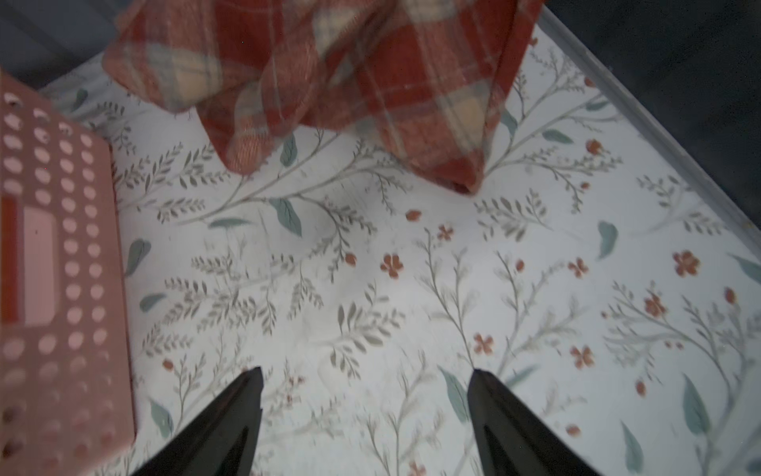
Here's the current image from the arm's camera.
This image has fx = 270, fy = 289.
With respect to the perforated pink plastic basket seen at (67, 425), the plaid cloth seen at (400, 71) is positioned to the right in the frame.
The vertical direction in the picture that takes the perforated pink plastic basket seen at (67, 425) to the plaid cloth seen at (400, 71) is up.
